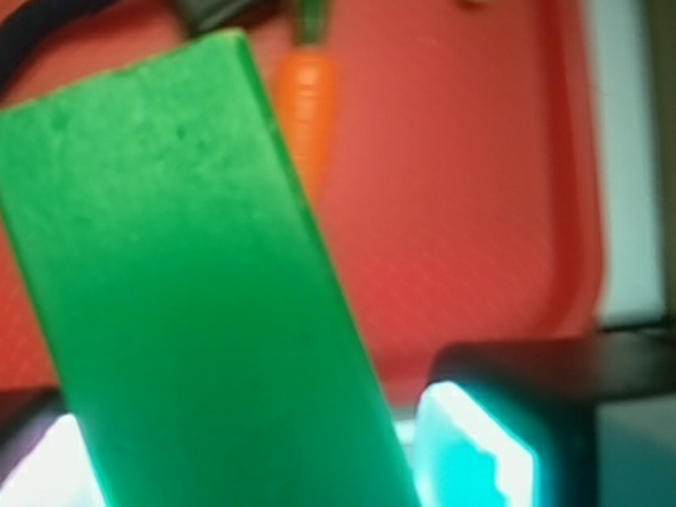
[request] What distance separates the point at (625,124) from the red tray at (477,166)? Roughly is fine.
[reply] Around 0.08 metres.
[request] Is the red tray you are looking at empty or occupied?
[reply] Occupied
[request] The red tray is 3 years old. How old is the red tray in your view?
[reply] The red tray is 3 years old.
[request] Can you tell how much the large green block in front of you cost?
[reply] No, I can't tell what the green block cost from this photo.
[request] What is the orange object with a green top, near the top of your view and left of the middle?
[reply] It looks like a carrot, possibly a toy one.
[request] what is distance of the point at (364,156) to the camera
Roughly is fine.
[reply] Looks like 0.24 metres.
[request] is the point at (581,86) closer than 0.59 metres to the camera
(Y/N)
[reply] Y
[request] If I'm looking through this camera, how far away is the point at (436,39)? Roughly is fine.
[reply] The camera is 0.24 metres from the point at (436,39).
